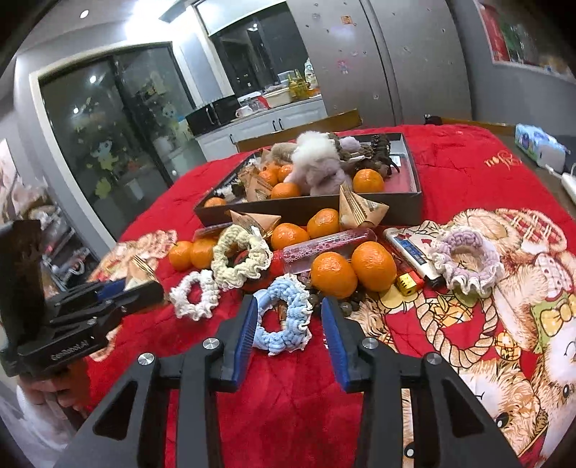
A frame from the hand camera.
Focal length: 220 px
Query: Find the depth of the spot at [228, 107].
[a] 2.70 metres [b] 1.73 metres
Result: [b] 1.73 metres
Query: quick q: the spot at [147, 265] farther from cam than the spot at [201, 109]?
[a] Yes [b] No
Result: [b] No
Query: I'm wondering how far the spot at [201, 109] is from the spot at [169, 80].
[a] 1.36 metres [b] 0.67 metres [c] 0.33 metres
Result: [b] 0.67 metres
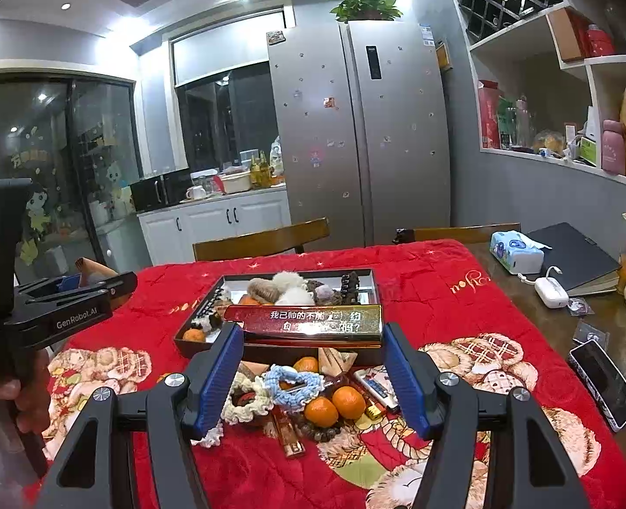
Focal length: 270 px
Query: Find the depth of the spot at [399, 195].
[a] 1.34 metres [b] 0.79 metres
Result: [a] 1.34 metres
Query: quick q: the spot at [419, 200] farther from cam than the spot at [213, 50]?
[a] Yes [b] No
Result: [b] No
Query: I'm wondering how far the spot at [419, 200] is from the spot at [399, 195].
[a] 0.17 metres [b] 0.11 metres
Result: [b] 0.11 metres
